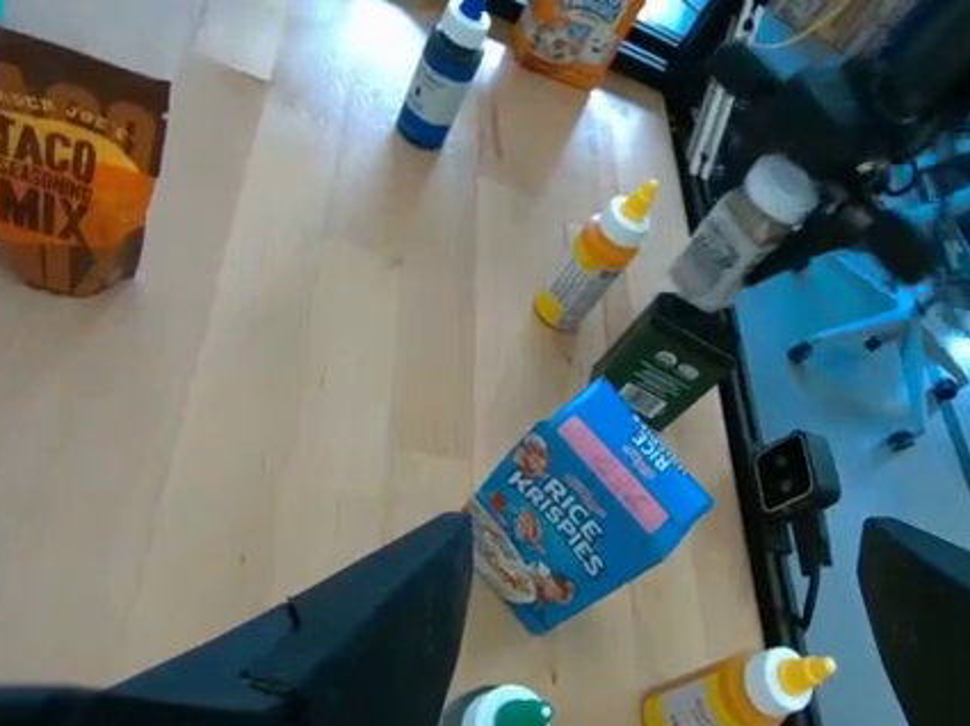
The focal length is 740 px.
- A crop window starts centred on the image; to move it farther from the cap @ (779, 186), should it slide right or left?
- left
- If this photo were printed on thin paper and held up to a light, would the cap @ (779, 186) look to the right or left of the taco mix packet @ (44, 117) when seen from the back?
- left
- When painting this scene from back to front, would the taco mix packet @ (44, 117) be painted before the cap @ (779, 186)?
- no
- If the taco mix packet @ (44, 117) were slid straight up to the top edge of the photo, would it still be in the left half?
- yes
